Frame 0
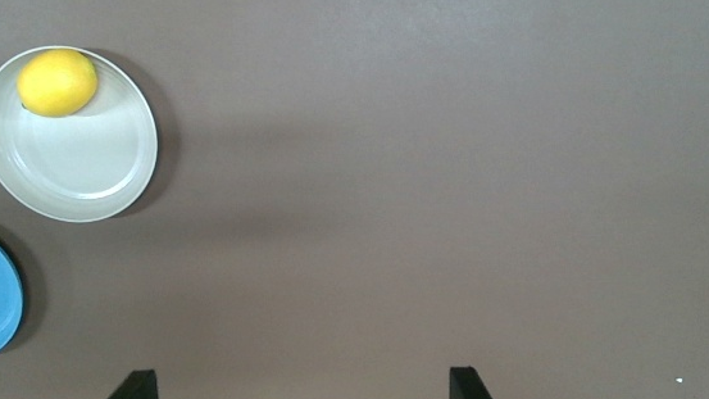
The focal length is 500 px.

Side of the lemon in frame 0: left.
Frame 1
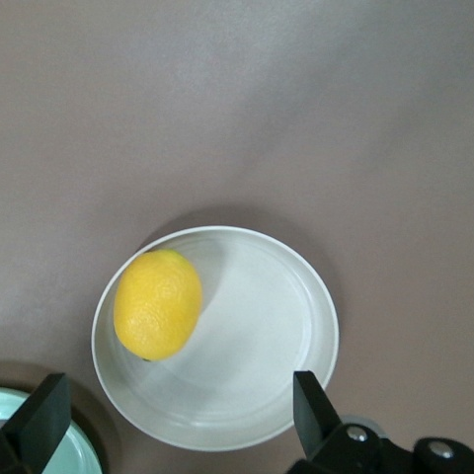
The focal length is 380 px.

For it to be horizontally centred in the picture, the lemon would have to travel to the right.
